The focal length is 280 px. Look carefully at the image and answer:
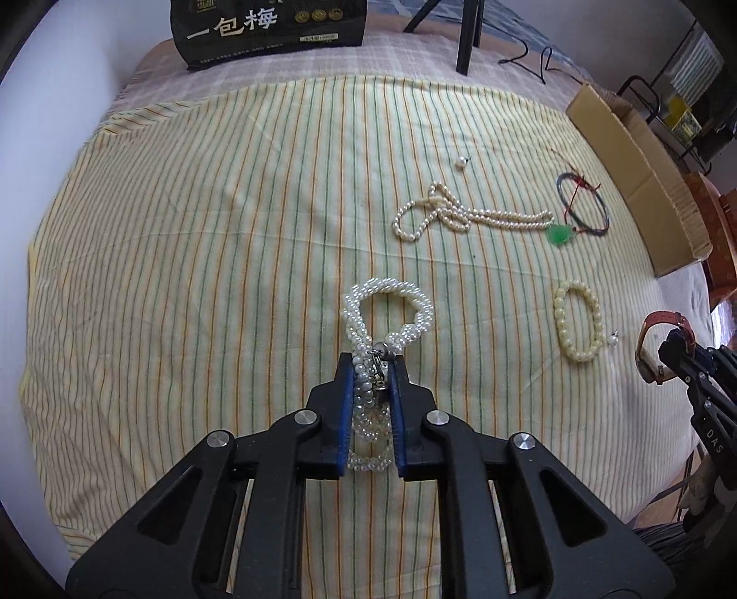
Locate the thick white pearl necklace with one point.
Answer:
[387,309]

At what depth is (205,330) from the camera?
5.62 inches

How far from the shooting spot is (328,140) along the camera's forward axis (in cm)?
19.2

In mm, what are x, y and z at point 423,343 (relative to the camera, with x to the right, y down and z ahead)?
(30, 29, 155)

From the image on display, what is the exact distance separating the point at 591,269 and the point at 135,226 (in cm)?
36.2

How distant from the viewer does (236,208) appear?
16.6cm

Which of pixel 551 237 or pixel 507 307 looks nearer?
pixel 507 307

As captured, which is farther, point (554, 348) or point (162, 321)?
point (554, 348)

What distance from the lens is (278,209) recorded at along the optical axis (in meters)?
0.17

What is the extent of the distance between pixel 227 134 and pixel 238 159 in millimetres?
37

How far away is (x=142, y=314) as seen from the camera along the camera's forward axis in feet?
0.45

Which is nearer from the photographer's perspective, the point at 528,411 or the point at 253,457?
the point at 253,457

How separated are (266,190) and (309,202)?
0.107ft

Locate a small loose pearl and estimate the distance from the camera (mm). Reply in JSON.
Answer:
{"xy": [462, 160], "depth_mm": 196}

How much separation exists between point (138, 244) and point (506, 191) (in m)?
0.28

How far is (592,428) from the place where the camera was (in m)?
0.14

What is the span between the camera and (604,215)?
0.21 metres

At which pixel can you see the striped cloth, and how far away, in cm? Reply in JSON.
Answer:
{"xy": [184, 277], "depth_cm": 14.9}

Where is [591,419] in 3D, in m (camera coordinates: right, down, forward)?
(0.167, 0.096, 0.148)

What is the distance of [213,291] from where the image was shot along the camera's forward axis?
0.15m
